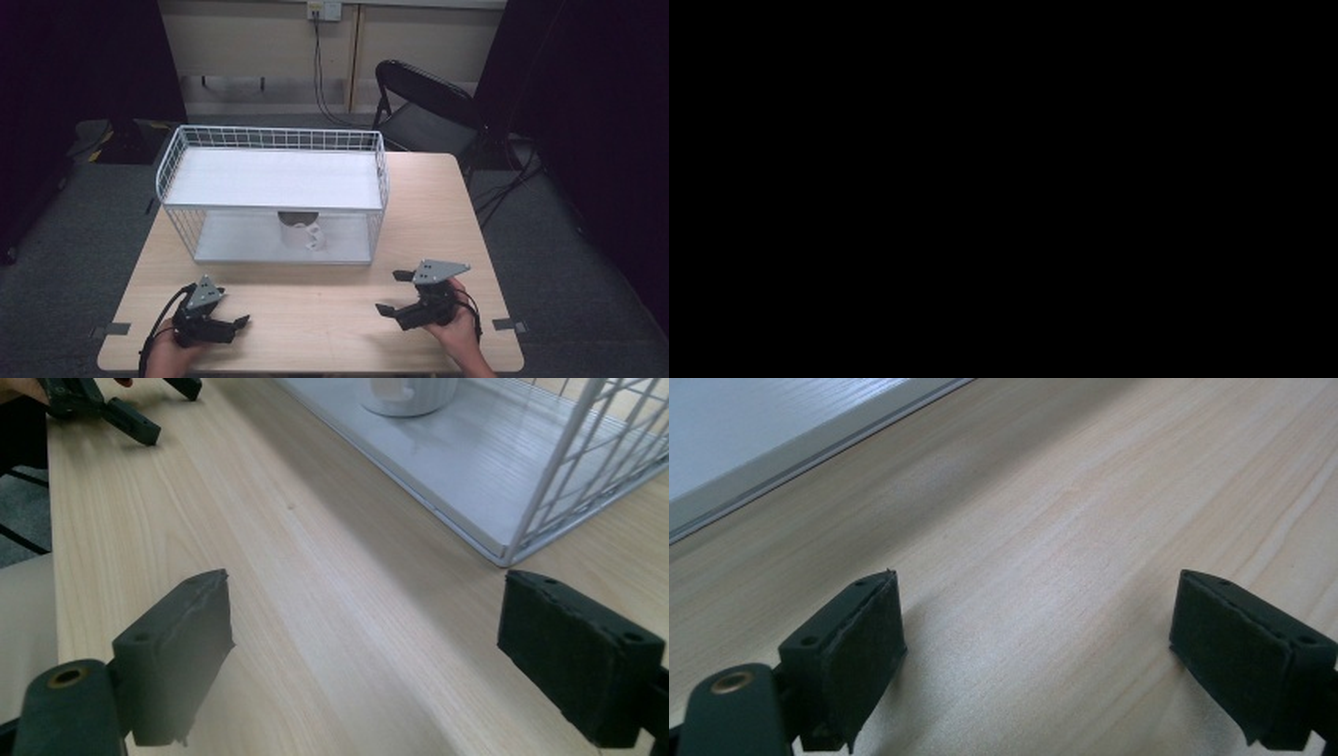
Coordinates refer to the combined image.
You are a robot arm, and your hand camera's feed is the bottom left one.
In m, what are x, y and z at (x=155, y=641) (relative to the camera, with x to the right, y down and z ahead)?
(-0.033, 0.014, 0.064)

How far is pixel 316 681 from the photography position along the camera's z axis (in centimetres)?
15.7

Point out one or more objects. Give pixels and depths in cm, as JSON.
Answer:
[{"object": "pale shelf floor", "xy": [488, 465], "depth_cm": 22.1}]

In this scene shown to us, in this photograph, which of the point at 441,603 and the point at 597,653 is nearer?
the point at 597,653

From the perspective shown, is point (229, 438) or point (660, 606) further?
point (229, 438)

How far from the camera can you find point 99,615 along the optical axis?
0.628 feet

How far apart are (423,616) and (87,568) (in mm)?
206

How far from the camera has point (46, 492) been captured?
142.4 cm

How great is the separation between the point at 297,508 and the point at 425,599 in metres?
0.11

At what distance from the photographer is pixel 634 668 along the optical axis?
0.06 meters

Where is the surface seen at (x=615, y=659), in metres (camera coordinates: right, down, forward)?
(0.051, 0.017, 0.062)

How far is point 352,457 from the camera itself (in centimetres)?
26.3

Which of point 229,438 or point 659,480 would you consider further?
point 229,438

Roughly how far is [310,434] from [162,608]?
0.25 meters

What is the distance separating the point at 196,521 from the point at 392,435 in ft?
0.50

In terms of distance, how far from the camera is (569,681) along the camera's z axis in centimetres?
7.4

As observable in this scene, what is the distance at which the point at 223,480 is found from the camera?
0.26 meters

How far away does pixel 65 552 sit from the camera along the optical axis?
0.740ft
